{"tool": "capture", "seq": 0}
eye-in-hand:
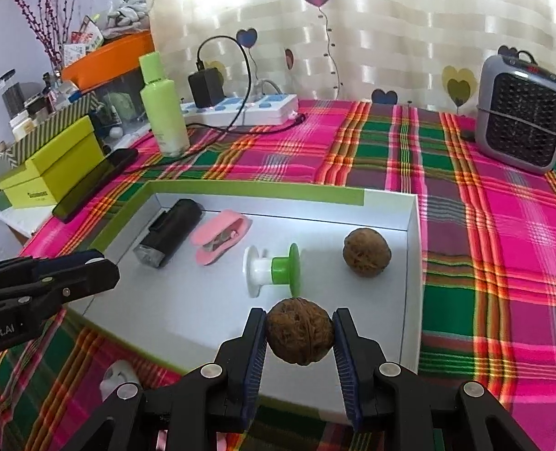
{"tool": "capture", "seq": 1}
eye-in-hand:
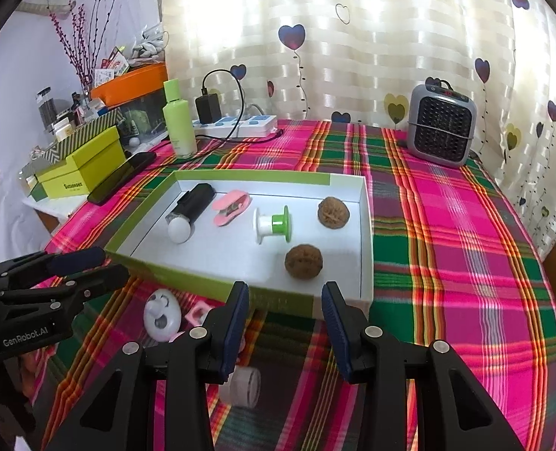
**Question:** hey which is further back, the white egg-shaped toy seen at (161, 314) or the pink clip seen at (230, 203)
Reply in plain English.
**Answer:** Probably the pink clip.

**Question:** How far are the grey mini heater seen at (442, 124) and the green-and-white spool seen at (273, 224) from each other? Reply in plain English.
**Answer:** Straight line: 31.6 cm.

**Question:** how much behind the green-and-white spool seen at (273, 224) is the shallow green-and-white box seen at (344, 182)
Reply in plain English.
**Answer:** That's about 3.3 cm.

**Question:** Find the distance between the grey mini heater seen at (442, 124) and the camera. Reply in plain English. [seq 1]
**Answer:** About 27.4 cm.

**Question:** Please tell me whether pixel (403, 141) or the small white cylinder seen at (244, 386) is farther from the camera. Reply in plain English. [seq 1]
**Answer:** That would be pixel (403, 141).

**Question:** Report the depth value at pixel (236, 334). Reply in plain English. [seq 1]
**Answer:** Looks like 8.4 cm.

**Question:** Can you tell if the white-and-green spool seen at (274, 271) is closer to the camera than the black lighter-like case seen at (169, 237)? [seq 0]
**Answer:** yep

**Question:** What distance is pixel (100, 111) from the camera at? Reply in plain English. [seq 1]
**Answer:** Pixel (100, 111) sits about 45.4 cm away.

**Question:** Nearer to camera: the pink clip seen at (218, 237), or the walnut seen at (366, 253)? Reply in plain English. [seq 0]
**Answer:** Going with the walnut.

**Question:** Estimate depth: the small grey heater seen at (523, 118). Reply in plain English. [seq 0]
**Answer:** The camera is 20.6 cm from the small grey heater seen at (523, 118).

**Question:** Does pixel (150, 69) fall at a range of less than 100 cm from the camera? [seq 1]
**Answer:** yep

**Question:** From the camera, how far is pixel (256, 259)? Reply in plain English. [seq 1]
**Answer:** Its depth is about 20.8 cm.

